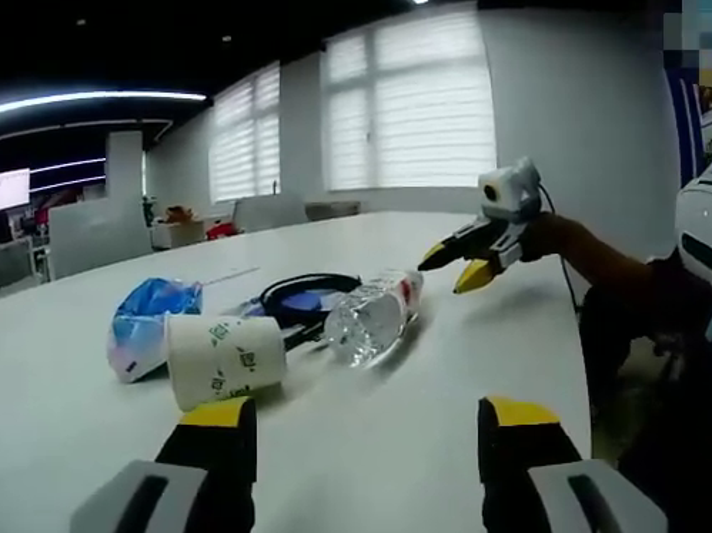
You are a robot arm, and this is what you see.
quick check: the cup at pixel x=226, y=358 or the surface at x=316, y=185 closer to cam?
The cup at pixel x=226, y=358 sits closer.
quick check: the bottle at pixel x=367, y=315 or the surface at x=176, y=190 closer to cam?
The bottle at pixel x=367, y=315 sits closer.
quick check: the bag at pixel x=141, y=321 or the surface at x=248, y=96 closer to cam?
The bag at pixel x=141, y=321 sits closer.
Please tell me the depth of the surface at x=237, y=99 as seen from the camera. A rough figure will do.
3.48 m, roughly.
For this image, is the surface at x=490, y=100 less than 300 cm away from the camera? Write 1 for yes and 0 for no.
1
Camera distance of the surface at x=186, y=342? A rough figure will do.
It's about 0.17 m away.
